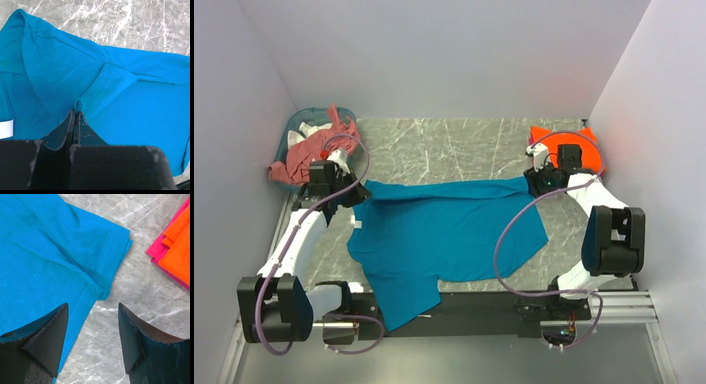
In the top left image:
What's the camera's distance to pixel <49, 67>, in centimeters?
24.2
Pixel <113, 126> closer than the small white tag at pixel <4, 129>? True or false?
False
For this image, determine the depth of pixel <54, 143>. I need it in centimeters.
7.3
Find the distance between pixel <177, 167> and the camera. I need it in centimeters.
48.3
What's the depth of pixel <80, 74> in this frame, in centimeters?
27.3
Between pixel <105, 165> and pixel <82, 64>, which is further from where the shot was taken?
pixel <82, 64>
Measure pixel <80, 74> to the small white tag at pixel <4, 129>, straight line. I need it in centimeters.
14.8
